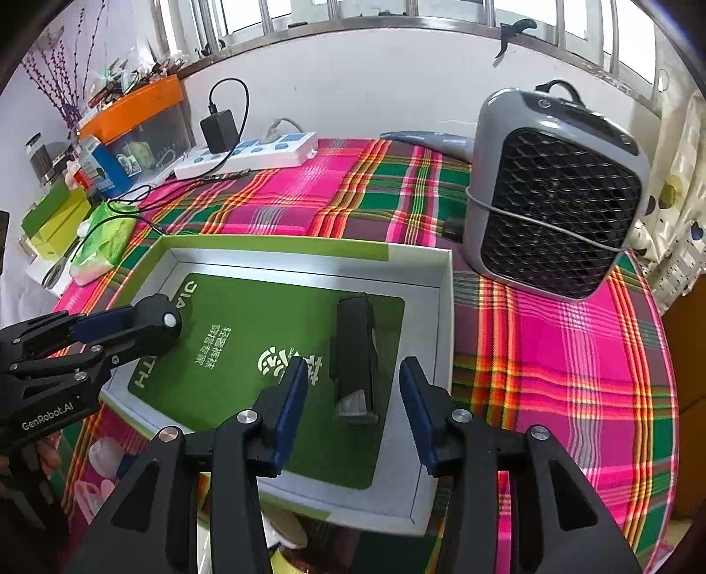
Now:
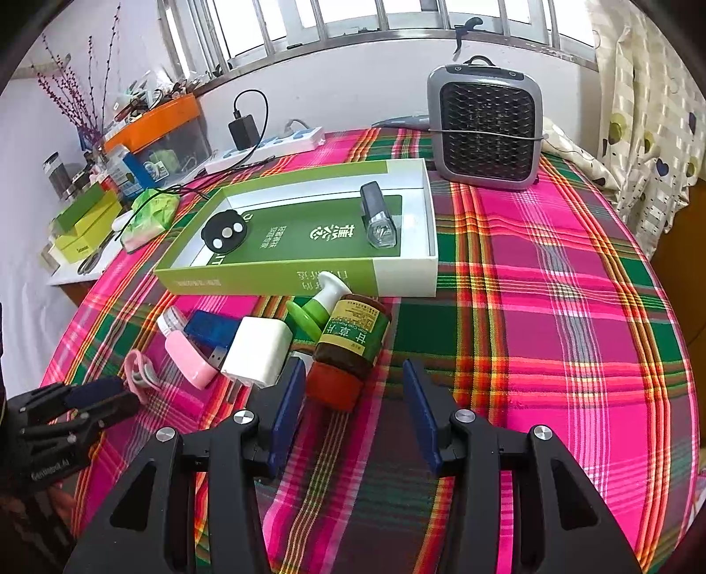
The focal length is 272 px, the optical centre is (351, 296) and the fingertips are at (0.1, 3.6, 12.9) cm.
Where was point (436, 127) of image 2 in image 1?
[483, 198]
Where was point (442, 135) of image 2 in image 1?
[489, 215]
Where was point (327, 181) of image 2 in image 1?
[299, 257]
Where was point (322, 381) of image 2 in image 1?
out of view
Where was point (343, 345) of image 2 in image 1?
out of view
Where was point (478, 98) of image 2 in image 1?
[568, 169]
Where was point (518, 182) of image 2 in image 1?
[576, 301]
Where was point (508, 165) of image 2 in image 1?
[572, 279]
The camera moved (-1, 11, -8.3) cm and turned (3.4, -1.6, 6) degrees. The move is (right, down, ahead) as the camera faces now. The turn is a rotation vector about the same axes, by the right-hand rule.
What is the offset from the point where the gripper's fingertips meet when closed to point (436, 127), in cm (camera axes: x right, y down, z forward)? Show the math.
In image 1: (483, 198)
Lens distortion: too large to triangulate
Depth: about 22.0 cm
Right of the camera: about 8.3 cm
Down from the camera: about -16.6 cm
From the fingertips = (right, down, depth) - fingertips = (8.3, -16.6, 22.0) - (0.1, 3.6, 12.9) = (8.2, -20.2, 9.1) cm
Between the fingers? no
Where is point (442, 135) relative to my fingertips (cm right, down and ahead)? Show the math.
In image 1: (489, 215)
Lens distortion: too large to triangulate
Depth: about 22.0 cm
Right of the camera: about 8.8 cm
Down from the camera: about -15.6 cm
From the fingertips = (right, down, depth) - fingertips = (8.8, -15.6, 22.0) - (0.1, 3.6, 12.9) = (8.7, -19.2, 9.1) cm
Between the fingers? no
